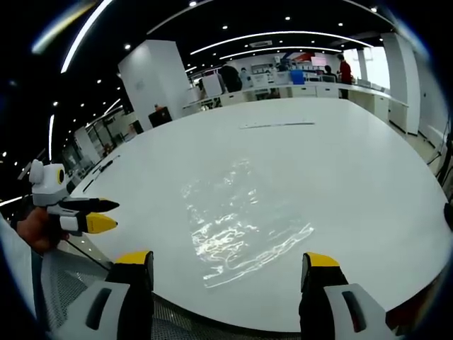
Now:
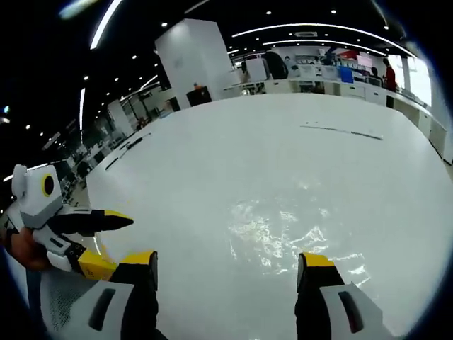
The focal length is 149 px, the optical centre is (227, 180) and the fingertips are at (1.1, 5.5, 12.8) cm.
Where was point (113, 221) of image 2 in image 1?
[106, 205]
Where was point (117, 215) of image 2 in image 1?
[108, 200]
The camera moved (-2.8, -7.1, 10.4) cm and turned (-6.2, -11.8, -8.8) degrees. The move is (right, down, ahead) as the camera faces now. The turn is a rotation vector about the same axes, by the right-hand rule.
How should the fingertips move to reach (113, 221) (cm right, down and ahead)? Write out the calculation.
Match in image 1: (106, 205)
Lens distortion: too large to triangulate
Depth ≈ 16.7 cm
Right of the camera ≈ -16.7 cm
Down from the camera ≈ 6.0 cm
Offset = (right, down, depth) − fingertips = (-16.7, 6.0, 16.7) − (1.1, 5.5, 12.8) = (-17.8, 0.5, 3.9) cm
Between the fingers? no
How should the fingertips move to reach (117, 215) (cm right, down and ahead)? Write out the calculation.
Match in image 1: (108, 200)
Lens distortion: too large to triangulate
Depth ≈ 17.1 cm
Right of the camera ≈ -16.1 cm
Down from the camera ≈ 5.1 cm
Offset = (right, down, depth) − fingertips = (-16.1, 5.1, 17.1) − (1.1, 5.5, 12.8) = (-17.2, -0.4, 4.3) cm
Between the fingers? no
